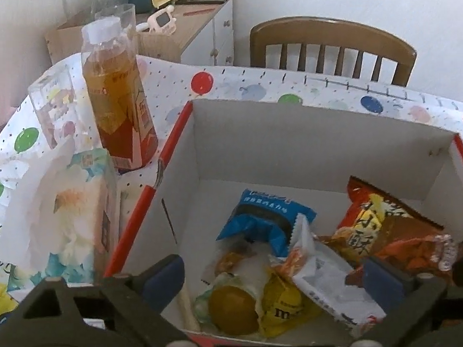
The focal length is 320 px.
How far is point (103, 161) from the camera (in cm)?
27.0
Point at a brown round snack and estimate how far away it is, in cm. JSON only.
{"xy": [231, 306], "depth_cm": 23.0}
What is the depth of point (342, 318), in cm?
18.9
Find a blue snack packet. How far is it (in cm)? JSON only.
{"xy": [264, 217], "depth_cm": 27.7}
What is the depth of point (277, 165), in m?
0.332
